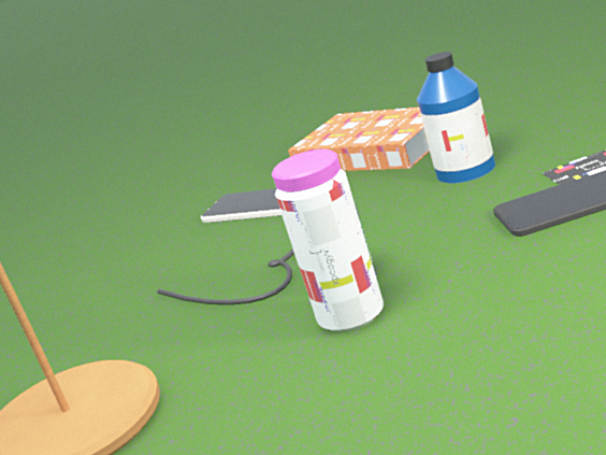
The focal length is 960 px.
(1) Estimate the distance between the camera and the spot at <354, 115>.
Solution: Roughly 132.7 centimeters
(2) Given the phone at <244, 207> and the jar at <328, 240>, return the one closer to the camera.
Solution: The jar
(3) Say the depth of the spot at <416, 113>.
Solution: Roughly 125.3 centimeters
(4) How far away does the spot at <347, 380> sit from the point where this was shot?
Solution: Roughly 77.5 centimeters
(5) Between the spot at <365, 145> and the spot at <359, 98>, how much farther out is the latter?
Solution: Roughly 32.4 centimeters
(6) please estimate depth for the spot at <17, 427>
Solution: Roughly 82.5 centimeters
(7) Depth estimate for the spot at <334, 349>, please.
Solution: Roughly 82.7 centimeters
(8) need distance the phone at <244, 207> to the jar at <328, 240>
Solution: Roughly 39.9 centimeters
